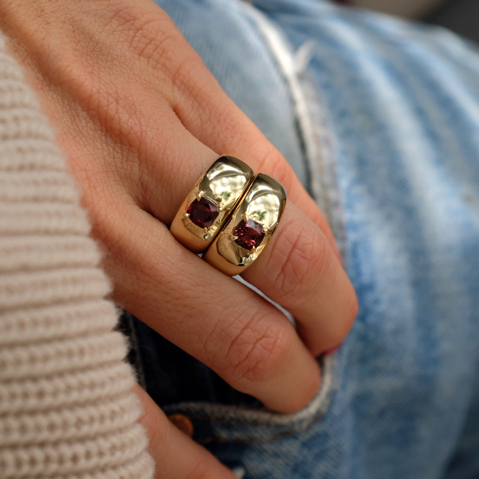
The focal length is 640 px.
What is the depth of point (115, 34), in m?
0.133
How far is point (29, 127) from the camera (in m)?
0.115
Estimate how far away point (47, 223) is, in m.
0.113
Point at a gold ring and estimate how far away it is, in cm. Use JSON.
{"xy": [248, 226], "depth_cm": 12.1}
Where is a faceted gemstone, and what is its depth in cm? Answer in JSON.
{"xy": [248, 234], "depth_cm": 12.1}
